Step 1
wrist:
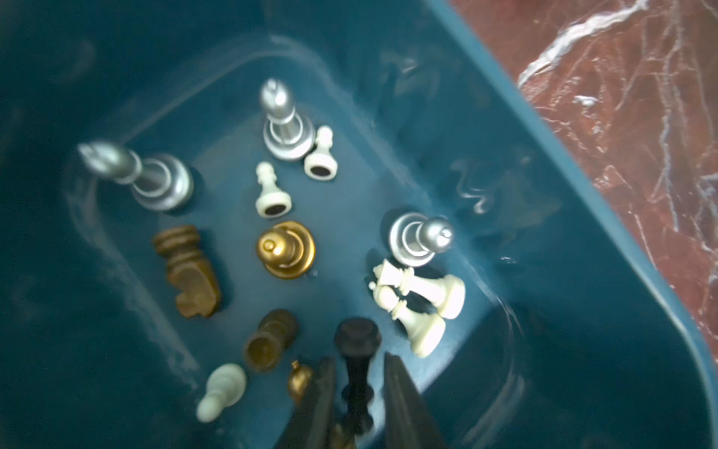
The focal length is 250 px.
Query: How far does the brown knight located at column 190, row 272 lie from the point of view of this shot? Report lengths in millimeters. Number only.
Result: 107
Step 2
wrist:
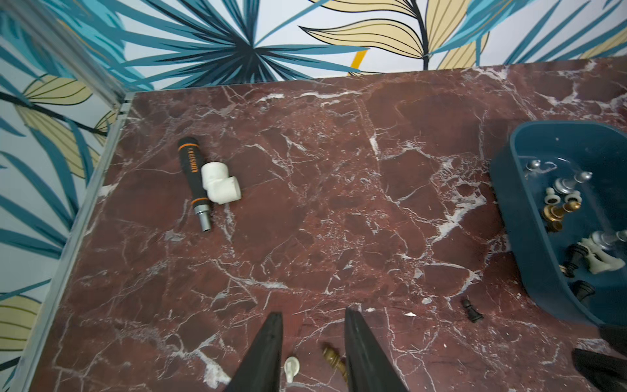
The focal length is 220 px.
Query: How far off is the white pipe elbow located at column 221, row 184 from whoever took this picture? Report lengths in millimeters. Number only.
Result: 323
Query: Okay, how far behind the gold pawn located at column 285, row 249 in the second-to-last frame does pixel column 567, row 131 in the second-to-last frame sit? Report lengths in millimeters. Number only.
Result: 62
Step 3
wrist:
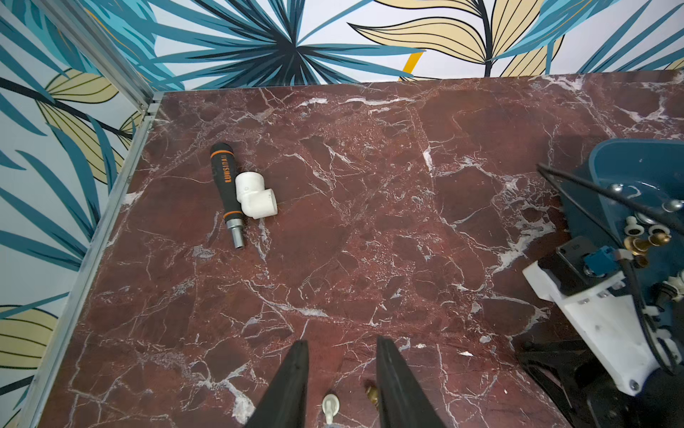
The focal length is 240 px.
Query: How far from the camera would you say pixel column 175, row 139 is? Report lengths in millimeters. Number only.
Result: 403
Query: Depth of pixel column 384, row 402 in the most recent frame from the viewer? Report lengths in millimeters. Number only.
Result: 78
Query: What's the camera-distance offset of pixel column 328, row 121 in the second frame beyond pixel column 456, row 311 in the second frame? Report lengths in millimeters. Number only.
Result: 126
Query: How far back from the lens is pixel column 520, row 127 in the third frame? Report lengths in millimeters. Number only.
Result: 384
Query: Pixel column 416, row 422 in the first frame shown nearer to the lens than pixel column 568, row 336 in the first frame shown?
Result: Yep
